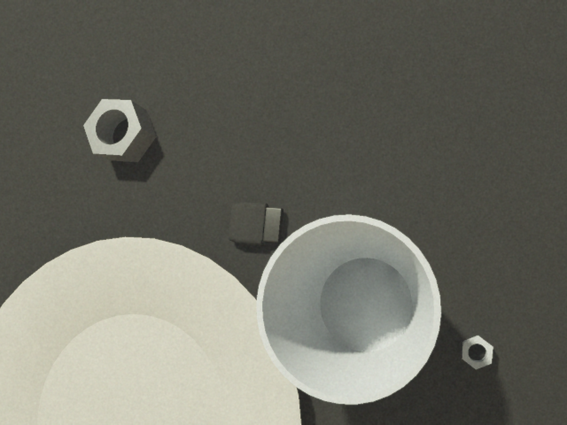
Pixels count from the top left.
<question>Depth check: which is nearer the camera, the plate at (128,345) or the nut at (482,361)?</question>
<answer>It's the nut.</answer>
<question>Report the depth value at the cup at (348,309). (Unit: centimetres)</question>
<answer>32.8 centimetres from the camera.</answer>
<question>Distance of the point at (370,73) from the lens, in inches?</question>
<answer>Looks like 13.8 inches.</answer>
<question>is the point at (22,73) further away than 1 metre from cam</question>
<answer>Nope</answer>
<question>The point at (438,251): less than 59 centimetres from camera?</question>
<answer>Yep</answer>
